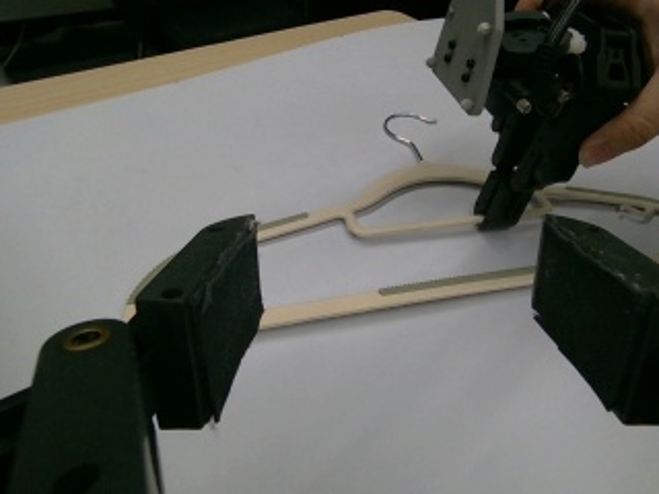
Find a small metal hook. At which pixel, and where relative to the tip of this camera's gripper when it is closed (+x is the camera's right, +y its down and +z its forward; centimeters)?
[404, 134], offset (5.1, -9.3, 27.9)

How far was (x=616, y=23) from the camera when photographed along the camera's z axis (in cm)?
20.3

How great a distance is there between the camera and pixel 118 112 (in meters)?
0.383

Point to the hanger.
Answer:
(449,285)

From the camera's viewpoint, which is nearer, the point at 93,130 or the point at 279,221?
the point at 279,221

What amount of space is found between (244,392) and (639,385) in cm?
18.2

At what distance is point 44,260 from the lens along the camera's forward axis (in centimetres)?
27.0

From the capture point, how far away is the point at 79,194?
31.2cm

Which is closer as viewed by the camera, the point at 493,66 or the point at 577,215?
the point at 493,66

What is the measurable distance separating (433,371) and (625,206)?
0.743 feet

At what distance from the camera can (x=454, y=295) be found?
0.869 ft

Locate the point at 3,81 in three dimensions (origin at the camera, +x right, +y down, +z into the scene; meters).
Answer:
(-0.935, -0.478, 1.374)

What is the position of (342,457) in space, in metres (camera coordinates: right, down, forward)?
(0.006, 0.095, 0.200)

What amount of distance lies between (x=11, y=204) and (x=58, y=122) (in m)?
0.097

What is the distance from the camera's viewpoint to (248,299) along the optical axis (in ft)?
0.315

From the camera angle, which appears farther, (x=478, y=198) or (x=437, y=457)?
(x=478, y=198)

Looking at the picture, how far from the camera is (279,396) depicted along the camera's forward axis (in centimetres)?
21.9

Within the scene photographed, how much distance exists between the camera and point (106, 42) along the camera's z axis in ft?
5.723

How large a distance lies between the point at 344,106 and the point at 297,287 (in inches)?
8.49
